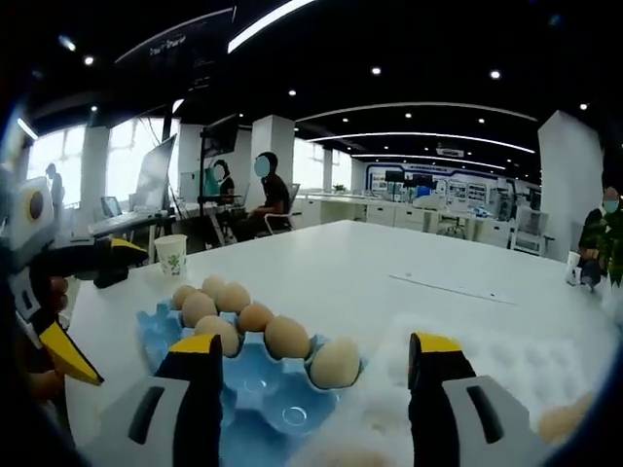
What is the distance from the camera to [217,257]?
1.593 feet

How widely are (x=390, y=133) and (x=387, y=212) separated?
3.352 metres

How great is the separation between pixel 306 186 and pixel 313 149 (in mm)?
1216

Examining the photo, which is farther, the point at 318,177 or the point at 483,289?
the point at 318,177

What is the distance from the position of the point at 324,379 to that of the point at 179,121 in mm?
5307

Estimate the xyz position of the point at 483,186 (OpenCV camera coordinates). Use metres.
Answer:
(5.198, -1.699, 4.596)

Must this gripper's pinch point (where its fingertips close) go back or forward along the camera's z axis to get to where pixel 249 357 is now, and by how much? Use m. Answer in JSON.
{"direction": "forward", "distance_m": 0.024}

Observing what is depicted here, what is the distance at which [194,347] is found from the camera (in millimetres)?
74

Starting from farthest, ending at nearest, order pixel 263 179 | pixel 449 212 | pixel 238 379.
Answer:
pixel 449 212, pixel 263 179, pixel 238 379

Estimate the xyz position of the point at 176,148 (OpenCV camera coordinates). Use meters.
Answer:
(-3.080, -2.067, 3.456)

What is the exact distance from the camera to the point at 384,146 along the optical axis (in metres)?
5.867

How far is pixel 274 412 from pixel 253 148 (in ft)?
15.889

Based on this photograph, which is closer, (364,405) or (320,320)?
(364,405)

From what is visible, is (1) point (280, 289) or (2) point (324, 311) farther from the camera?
(1) point (280, 289)

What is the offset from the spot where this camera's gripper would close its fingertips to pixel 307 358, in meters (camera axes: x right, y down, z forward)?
(-0.018, 0.048, 0.032)

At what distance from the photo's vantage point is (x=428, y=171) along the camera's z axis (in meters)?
5.613

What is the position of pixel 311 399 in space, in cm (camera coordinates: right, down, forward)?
(-0.3, 11.5, 11.6)

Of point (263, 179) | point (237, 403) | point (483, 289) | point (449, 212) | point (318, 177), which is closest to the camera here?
point (237, 403)

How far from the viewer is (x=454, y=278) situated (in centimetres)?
37.5

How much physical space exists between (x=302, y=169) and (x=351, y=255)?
568.6 centimetres

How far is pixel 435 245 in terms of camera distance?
63.9 cm

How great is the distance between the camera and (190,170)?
384.4 cm

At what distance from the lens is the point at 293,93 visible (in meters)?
2.764

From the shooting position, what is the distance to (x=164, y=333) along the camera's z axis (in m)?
0.164

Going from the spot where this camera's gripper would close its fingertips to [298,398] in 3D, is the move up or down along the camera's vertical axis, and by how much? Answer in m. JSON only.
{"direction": "down", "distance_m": 0.061}

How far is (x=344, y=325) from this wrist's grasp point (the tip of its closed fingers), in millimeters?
139

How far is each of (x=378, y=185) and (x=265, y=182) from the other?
504.6 cm
